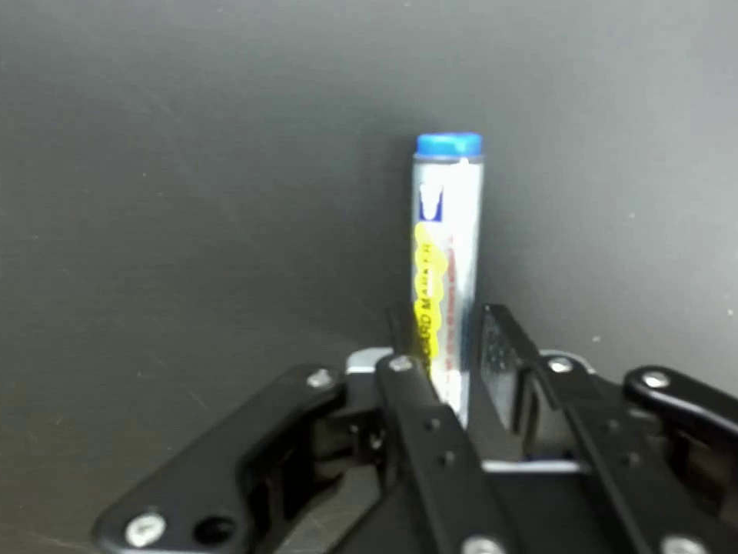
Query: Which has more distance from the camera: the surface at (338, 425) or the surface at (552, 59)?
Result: the surface at (552, 59)
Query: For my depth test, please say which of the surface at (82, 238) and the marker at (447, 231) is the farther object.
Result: the surface at (82, 238)
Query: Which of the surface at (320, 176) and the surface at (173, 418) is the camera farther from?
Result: the surface at (173, 418)
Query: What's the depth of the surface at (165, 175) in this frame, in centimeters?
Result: 17.3 cm
